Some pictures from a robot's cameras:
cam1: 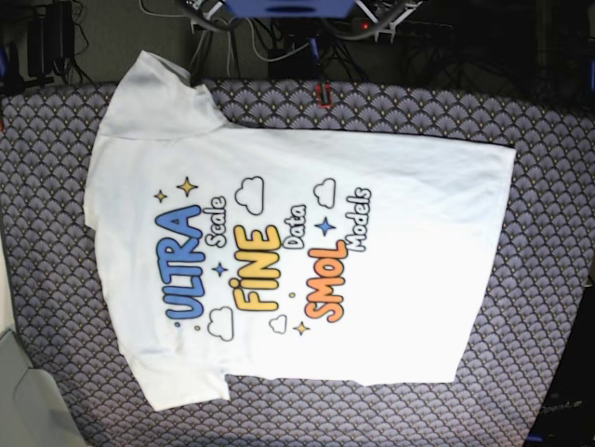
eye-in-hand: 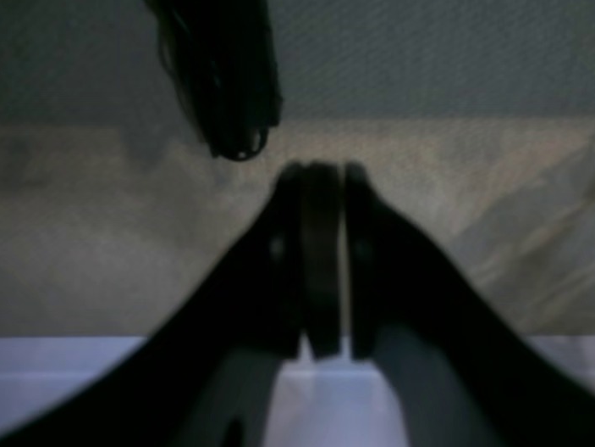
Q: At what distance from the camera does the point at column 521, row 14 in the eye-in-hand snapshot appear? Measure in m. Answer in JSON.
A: {"answer_m": 0.576}
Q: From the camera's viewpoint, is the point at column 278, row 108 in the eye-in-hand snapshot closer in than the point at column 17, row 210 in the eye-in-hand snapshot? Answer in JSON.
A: {"answer": true}
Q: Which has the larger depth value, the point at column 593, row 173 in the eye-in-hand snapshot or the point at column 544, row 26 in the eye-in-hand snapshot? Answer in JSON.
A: {"answer": "point at column 593, row 173 in the eye-in-hand snapshot"}
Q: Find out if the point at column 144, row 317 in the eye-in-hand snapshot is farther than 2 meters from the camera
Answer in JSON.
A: {"answer": false}
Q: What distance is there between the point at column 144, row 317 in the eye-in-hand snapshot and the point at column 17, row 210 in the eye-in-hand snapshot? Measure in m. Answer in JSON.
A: {"answer_m": 0.354}
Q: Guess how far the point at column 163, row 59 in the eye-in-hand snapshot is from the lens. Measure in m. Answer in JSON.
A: {"answer_m": 0.650}
